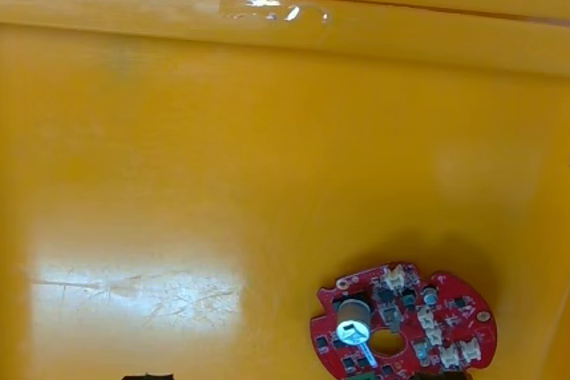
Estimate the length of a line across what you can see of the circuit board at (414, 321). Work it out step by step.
Real span ≈ 8.8 cm
Endpoints: (323, 362), (477, 293)
Apparent span = √((477 − 323)² + (362 − 293)²) = 169 px
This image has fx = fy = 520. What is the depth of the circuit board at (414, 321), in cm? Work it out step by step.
Distance = focal length × real span ÷ apparent span = 520 × 8.8 ÷ 169 = 27.1 cm
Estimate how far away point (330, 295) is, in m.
0.254
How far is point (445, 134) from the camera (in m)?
0.232
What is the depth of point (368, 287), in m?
0.250
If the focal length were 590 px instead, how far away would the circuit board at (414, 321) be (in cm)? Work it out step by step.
Distance = focal length × real span ÷ apparent span = 590 × 8.8 ÷ 169 = 30.7 cm
